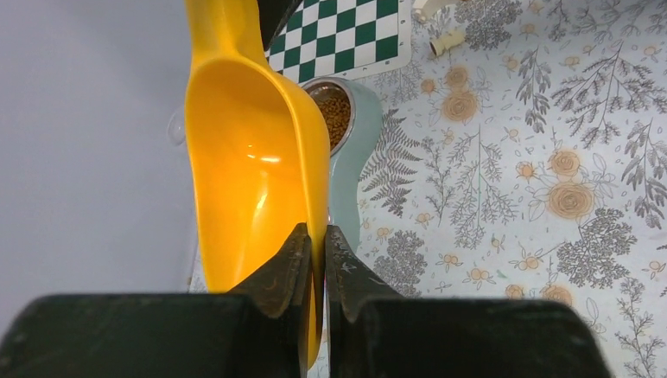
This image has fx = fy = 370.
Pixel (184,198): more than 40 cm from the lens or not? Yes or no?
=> Yes.
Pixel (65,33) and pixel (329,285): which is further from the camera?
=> Pixel (65,33).
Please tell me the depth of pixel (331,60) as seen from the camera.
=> 61.8 cm.
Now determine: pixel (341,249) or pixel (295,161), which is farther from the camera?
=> Pixel (295,161).
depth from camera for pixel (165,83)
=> 67.0 cm.
